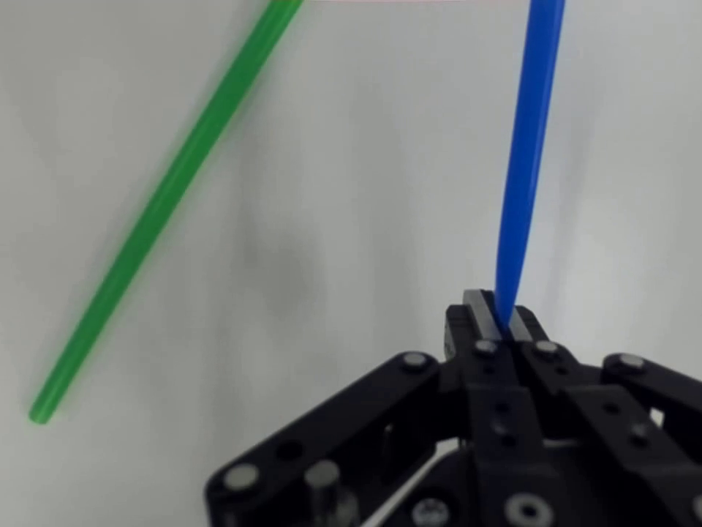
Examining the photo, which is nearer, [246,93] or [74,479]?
[246,93]

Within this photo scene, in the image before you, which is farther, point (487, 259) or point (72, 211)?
point (487, 259)

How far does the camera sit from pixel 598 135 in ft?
0.696

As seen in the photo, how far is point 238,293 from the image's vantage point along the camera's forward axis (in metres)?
0.207

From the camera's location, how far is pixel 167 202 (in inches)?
7.17

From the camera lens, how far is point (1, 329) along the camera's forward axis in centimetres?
19.2

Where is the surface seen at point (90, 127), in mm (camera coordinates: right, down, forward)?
(-83, -43, 166)

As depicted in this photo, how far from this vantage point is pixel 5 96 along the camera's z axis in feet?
0.515

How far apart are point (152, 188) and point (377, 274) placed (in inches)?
3.74

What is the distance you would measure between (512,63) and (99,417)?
22.2cm

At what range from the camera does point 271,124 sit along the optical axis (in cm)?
17.8

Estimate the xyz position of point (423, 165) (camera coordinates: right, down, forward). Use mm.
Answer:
(29, -39, 199)

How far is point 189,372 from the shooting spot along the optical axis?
221mm

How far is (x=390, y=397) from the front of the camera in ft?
0.346

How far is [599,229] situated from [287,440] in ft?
0.668

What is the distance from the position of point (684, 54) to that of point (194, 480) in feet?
0.974

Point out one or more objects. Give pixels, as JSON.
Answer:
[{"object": "blue straw", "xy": [528, 140]}]

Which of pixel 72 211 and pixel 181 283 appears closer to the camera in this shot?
pixel 72 211
